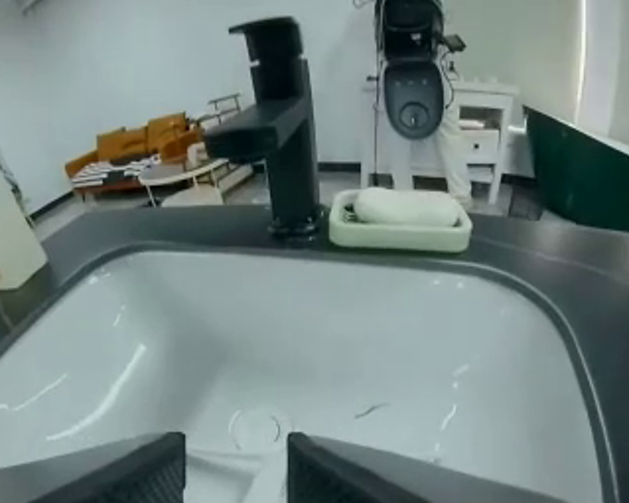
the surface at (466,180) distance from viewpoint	2.09 m
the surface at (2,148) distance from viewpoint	2.38 m
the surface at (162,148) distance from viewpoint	2.53 m
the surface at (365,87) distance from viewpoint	2.05 m
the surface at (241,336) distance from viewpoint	0.31 m
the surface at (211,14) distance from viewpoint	2.32 m
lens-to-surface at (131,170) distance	2.61 m
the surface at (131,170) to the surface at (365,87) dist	2.26 m
